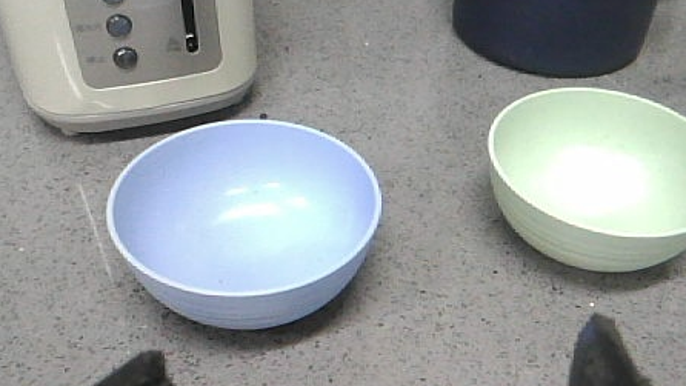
Determine whether the blue bowl seen at column 242, row 222 is narrower than 5 cm. Answer: no
Estimate the distance between the camera and the blue bowl seen at column 242, row 222. Use cm. Number only. Answer: 42.9
